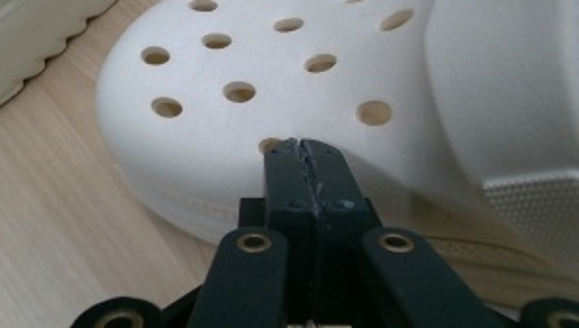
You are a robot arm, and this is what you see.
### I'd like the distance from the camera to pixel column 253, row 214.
That's 9.2 cm.

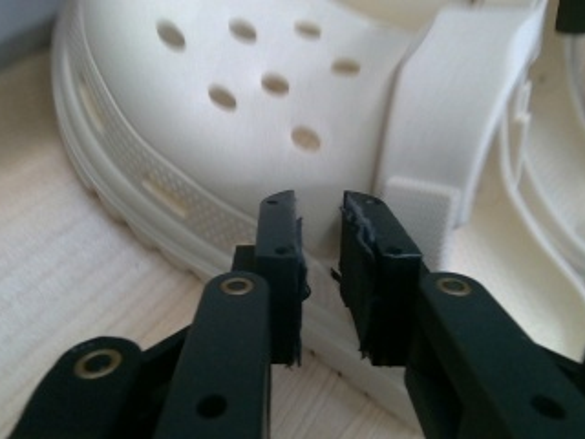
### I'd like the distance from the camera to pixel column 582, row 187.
That's 26.4 cm.

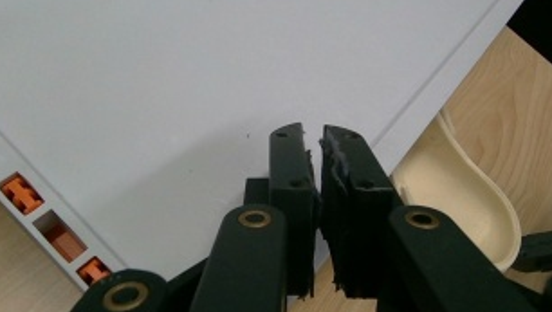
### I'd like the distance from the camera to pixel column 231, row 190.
That's 10.6 cm.

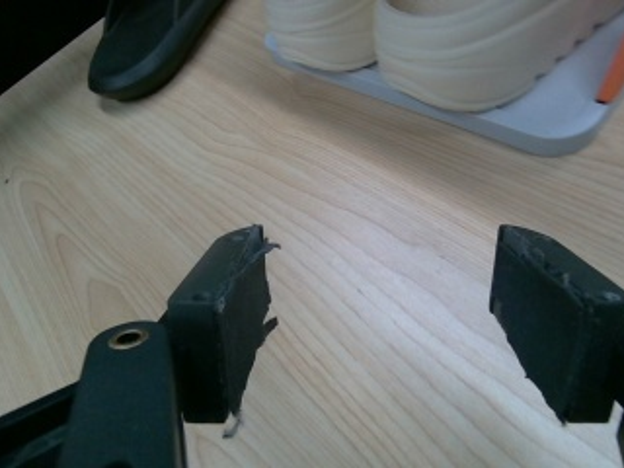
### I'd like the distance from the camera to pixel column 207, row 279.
That's 7.6 cm.

